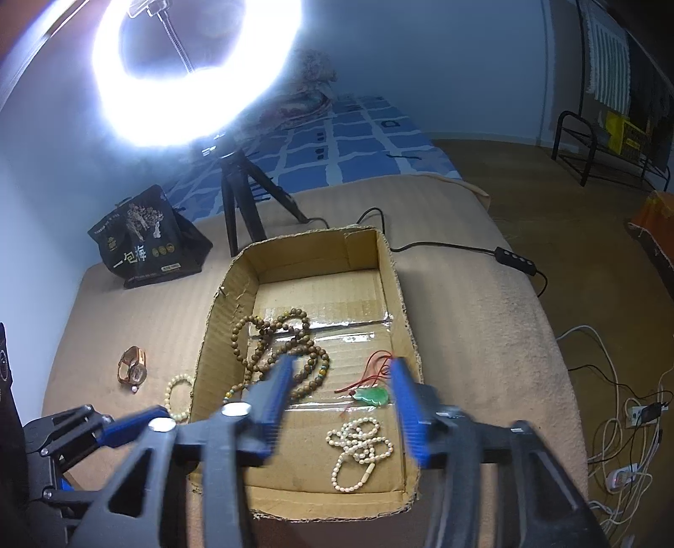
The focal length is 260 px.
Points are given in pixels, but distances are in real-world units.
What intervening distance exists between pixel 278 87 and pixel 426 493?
112.3 centimetres

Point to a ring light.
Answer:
[196,76]

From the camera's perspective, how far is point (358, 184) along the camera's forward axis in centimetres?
45.2

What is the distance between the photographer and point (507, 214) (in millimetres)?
841

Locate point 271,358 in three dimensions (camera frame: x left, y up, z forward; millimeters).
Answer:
(70, -68, 257)

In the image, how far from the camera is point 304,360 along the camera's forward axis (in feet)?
0.83

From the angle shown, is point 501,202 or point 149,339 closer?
point 149,339

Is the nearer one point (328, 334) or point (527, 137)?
point (328, 334)

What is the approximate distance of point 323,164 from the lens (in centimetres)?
56.9

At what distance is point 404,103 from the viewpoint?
119.2cm

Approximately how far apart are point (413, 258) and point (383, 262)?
0.223 feet

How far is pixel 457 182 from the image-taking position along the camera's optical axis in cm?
41.8

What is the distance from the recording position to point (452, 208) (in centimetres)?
37.2

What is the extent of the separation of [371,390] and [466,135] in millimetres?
1751

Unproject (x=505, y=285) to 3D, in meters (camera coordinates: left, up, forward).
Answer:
(-0.203, 0.009, 0.270)

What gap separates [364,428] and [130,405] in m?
0.32

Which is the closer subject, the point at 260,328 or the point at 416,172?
the point at 260,328

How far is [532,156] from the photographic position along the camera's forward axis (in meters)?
1.13
